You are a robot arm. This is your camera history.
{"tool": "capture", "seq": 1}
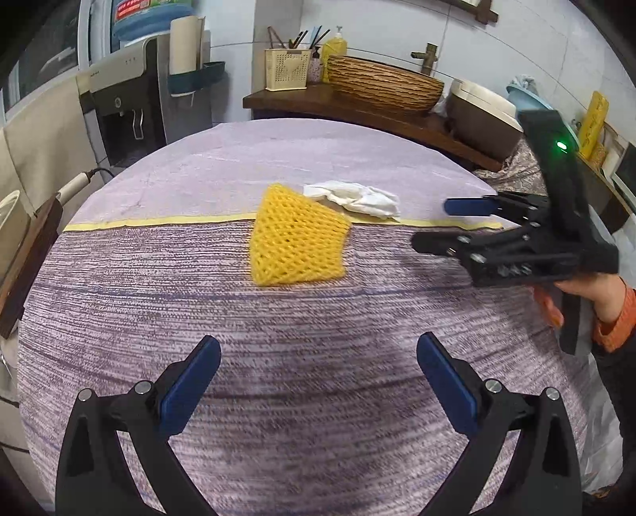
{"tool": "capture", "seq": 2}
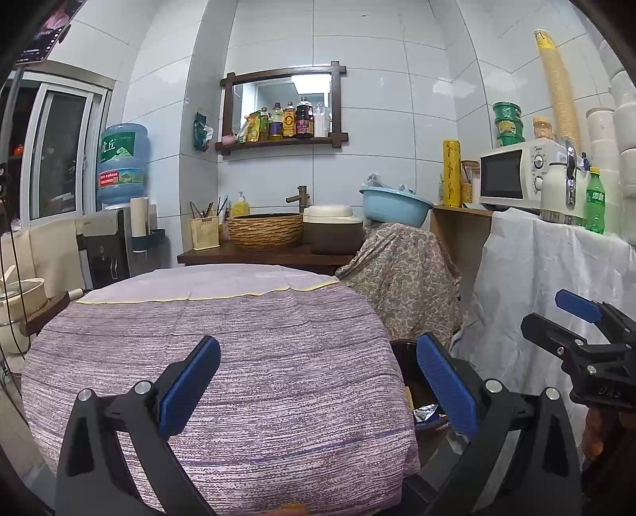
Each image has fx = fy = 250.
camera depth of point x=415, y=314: 37 in.
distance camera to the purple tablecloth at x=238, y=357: 13 in.
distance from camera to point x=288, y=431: 8 in.
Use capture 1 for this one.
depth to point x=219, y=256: 8 in.
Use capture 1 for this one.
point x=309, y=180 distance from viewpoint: 11 in.
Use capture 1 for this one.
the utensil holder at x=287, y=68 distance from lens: 23 in.
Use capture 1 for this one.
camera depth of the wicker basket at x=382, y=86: 19 in.
